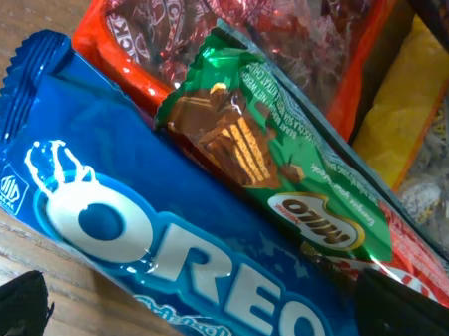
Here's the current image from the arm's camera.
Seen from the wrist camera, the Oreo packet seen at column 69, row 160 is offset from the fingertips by 30 mm left.
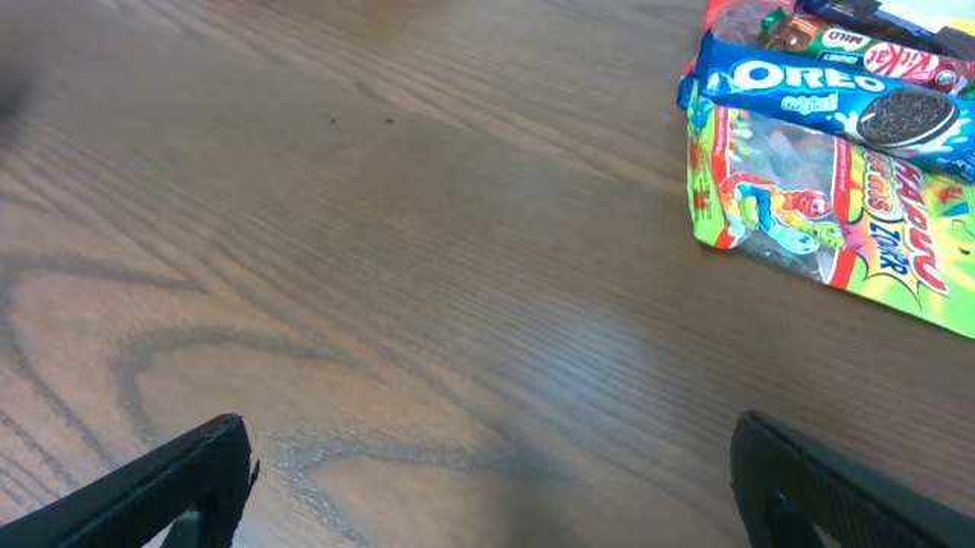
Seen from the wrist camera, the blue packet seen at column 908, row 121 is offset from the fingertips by 256 mm right.
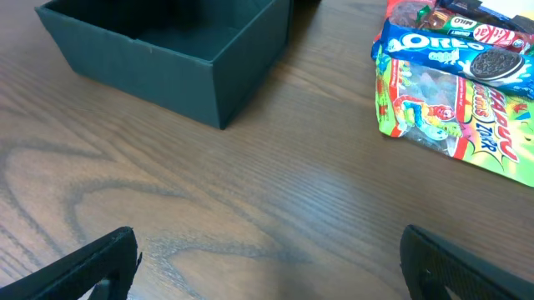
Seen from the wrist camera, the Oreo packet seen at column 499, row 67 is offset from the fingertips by 258 mm right.
